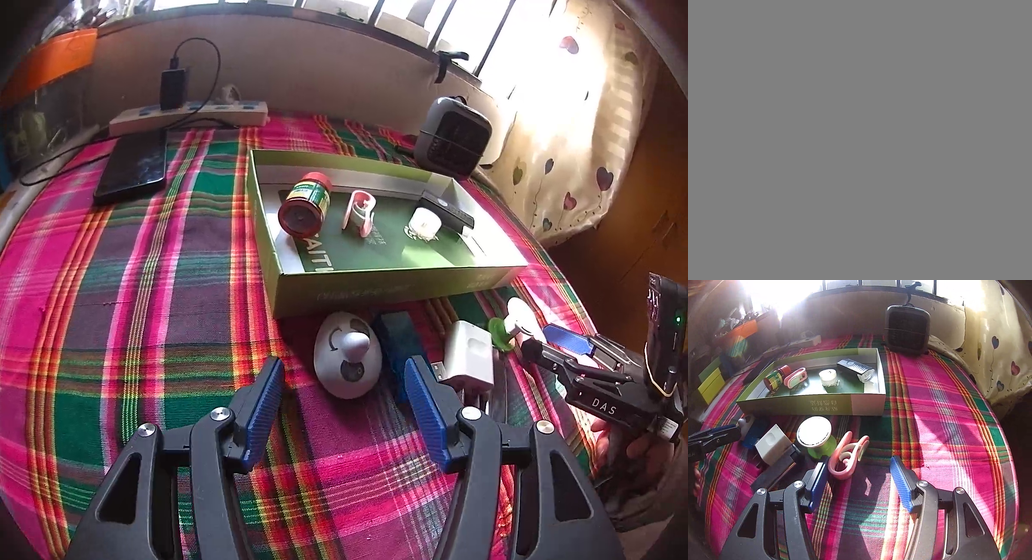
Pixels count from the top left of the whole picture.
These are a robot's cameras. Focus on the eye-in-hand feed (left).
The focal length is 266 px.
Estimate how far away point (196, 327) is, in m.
0.124
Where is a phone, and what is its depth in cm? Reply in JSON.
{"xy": [134, 168], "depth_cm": 17.4}
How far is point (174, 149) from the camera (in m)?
0.226
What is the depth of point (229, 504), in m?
0.042
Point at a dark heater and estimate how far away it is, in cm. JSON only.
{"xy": [451, 138], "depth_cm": 33.8}
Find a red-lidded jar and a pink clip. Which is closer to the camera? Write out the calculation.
Red-lidded jar: pixel (306, 205), depth ≈ 16.3 cm
Pink clip: pixel (359, 208), depth ≈ 20.7 cm
Compare the depths: 16.3 < 20.7
Answer: red-lidded jar
